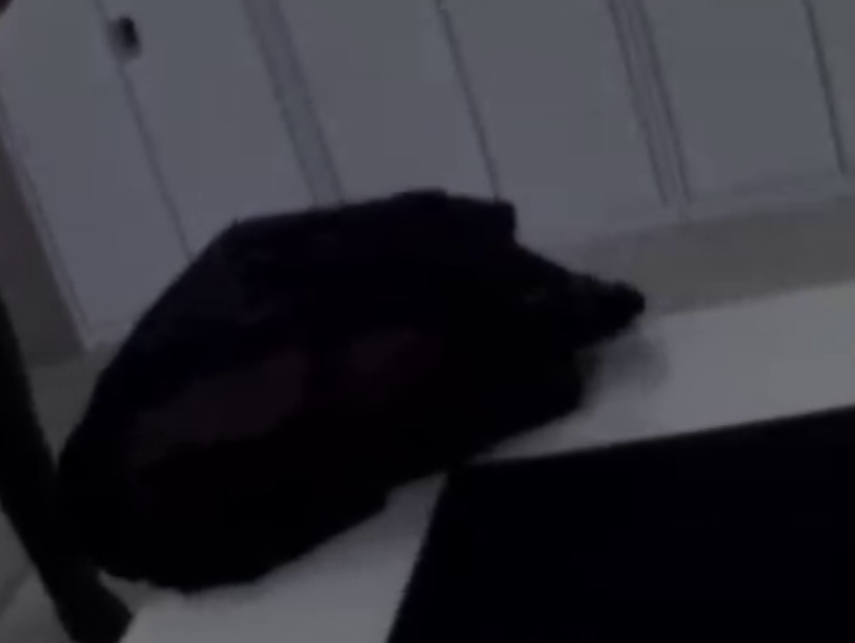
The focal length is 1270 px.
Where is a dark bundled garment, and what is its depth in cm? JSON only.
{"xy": [316, 376], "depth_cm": 81.9}
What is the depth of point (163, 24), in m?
3.561
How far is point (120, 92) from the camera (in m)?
3.688
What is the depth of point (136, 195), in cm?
384.2
